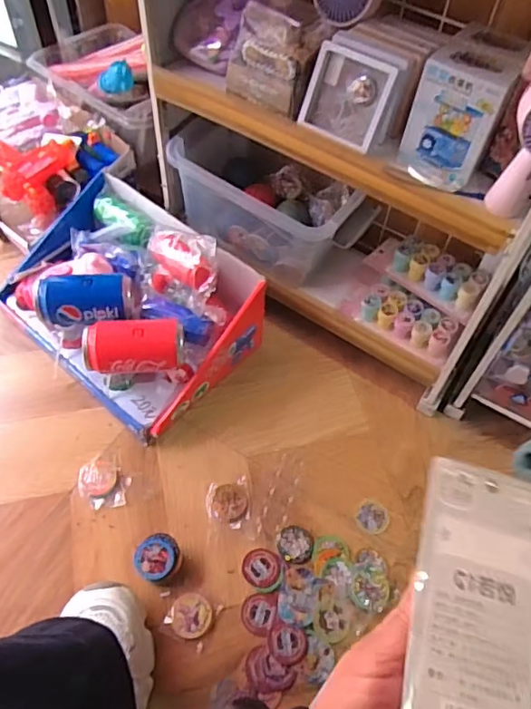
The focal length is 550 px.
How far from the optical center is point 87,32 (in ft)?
3.349

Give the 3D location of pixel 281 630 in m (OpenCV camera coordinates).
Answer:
(0.018, 0.315, 0.626)

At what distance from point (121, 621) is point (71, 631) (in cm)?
10.1

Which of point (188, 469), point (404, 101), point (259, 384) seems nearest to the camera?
point (404, 101)

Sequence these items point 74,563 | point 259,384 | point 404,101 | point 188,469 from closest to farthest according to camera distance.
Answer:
point 404,101
point 74,563
point 188,469
point 259,384

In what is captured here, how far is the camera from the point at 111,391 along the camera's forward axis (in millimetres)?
744

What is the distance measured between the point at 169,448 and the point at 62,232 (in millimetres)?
374

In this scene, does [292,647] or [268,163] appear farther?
[268,163]

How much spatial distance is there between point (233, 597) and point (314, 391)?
0.300 m

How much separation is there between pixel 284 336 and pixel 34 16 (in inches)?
26.72

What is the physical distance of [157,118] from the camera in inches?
27.52

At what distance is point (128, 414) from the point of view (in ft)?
2.411

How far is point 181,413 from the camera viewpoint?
762mm

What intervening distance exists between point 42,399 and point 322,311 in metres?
0.411

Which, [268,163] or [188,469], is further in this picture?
[268,163]

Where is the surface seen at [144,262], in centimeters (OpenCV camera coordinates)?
(-16.9, -12.9, 76.8)

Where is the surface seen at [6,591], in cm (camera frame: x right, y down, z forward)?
(-30.1, 27.6, 63.8)

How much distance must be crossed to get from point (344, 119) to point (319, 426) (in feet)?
1.301

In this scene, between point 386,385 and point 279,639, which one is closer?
point 279,639

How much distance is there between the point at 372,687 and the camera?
11.86 inches

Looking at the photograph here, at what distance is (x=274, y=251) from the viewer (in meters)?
0.752

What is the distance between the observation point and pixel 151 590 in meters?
0.643

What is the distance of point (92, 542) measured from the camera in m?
0.669
